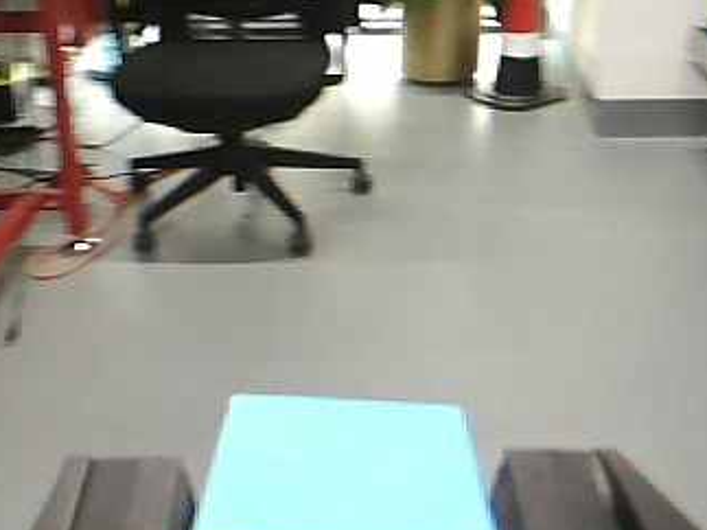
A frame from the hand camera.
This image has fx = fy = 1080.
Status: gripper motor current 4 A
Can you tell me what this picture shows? A light blue block sits between two gripper fingers, with a black swivel chair, a red metal frame and a striped traffic cone on the grey floor beyond.
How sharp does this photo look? It is rather blurry and low in detail.
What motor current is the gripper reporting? 4 A
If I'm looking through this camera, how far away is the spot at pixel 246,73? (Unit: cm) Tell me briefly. 258cm, roughly.
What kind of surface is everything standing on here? A smooth grey floor
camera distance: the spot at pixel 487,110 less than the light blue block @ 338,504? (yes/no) no
